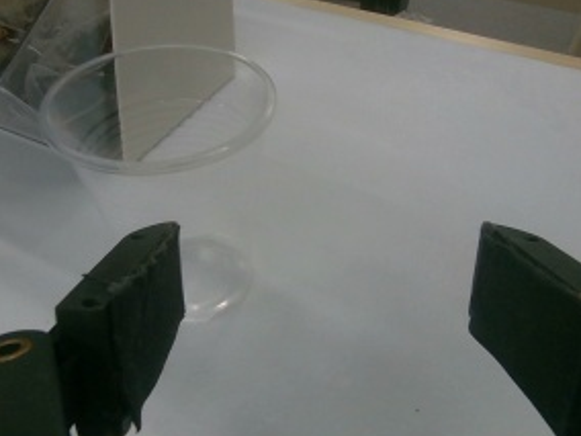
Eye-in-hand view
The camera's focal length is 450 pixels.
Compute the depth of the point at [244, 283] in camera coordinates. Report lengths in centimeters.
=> 20.3
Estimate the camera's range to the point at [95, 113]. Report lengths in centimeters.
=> 16.2
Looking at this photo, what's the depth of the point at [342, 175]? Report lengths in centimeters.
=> 25.7
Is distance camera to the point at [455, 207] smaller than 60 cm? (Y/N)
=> Y
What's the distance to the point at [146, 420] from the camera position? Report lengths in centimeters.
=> 16.0
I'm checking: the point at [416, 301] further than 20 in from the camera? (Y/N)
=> N
